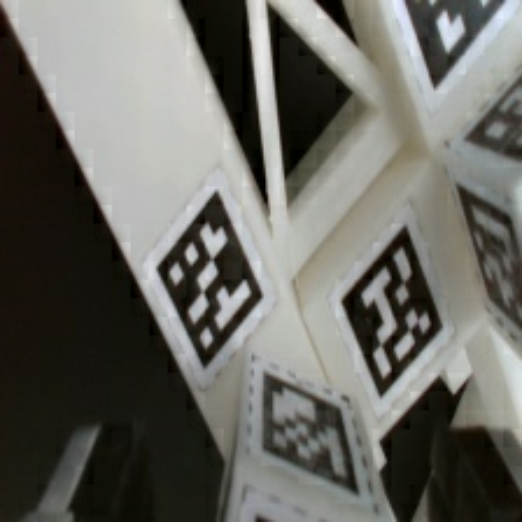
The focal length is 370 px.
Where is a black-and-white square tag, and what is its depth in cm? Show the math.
Pixel: (208, 278)
Edge pixels: (162, 301), (260, 257)
Size in pixels = √((260 − 162)² + (301 − 257)²) = 107 px
True size ≈ 2.7 cm
Distance from the camera = focal length × true size ÷ size in pixels = 370 × 2.7 ÷ 107 = 9.3 cm
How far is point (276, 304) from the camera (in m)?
0.098
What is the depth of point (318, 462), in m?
0.076
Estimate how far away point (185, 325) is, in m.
0.098
